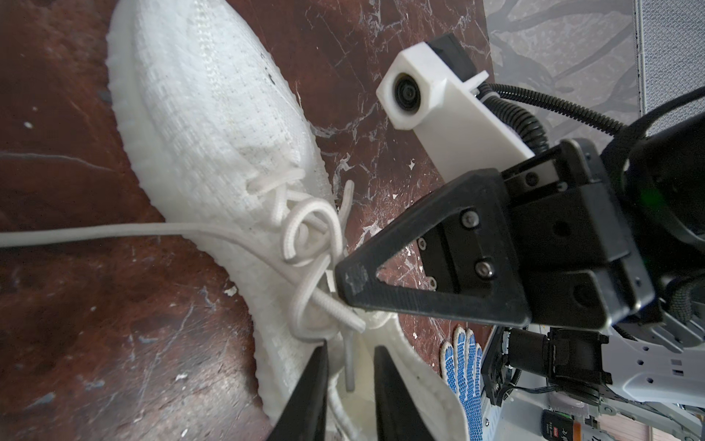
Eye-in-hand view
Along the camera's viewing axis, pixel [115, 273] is 10.8cm out.
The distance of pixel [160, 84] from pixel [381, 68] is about 21.0cm.
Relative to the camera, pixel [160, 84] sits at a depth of 9.5cm.
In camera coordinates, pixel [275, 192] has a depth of 10.9cm.
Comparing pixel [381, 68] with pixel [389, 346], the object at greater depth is pixel [381, 68].
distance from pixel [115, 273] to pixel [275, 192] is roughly 7.7cm
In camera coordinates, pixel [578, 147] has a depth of 9.4cm.
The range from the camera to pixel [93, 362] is 10.2cm.
